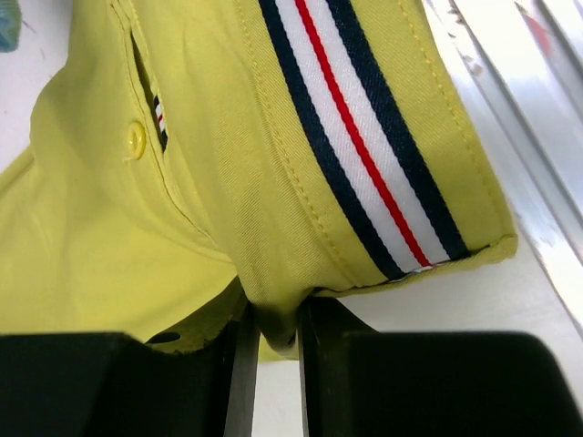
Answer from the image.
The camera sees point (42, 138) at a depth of 10.1 in.
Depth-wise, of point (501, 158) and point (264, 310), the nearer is point (264, 310).
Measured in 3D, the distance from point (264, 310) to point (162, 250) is 5.8 in.
